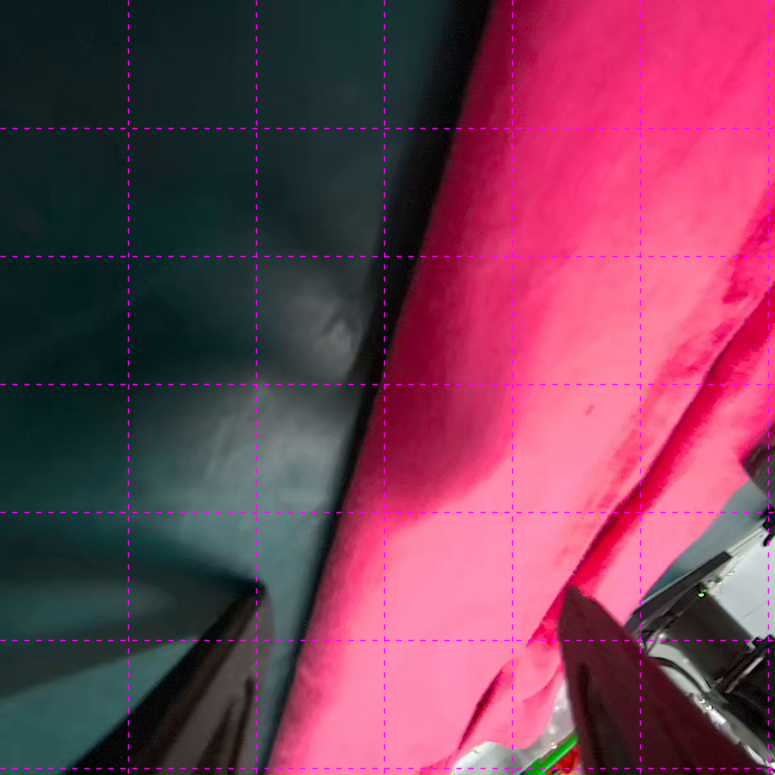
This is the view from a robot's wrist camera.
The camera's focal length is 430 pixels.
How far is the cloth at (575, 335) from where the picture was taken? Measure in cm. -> 9 cm
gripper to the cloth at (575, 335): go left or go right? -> right
